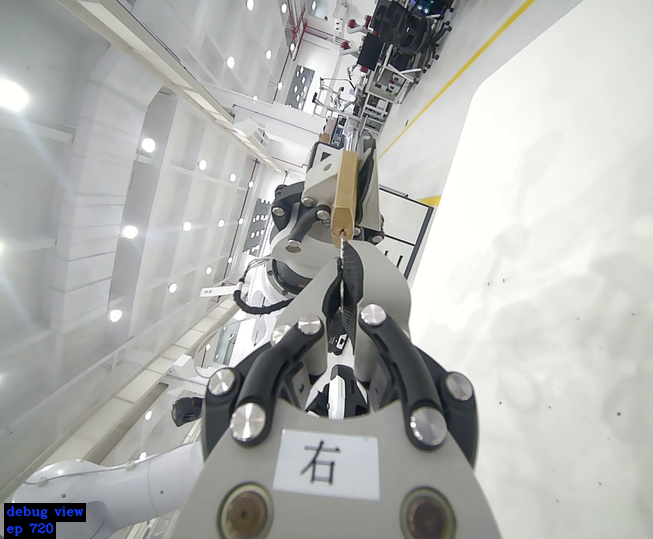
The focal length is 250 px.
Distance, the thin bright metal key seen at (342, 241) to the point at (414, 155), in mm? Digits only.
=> 3448
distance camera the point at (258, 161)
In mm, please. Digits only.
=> 6341
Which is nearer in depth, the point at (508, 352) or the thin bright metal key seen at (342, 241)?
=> thin bright metal key seen at (342, 241)
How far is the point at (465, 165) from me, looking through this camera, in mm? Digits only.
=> 425
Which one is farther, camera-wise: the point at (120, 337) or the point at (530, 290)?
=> point at (120, 337)
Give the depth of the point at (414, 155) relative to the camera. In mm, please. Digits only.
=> 3162
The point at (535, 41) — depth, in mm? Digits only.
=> 314
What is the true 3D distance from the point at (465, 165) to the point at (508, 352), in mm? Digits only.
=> 319
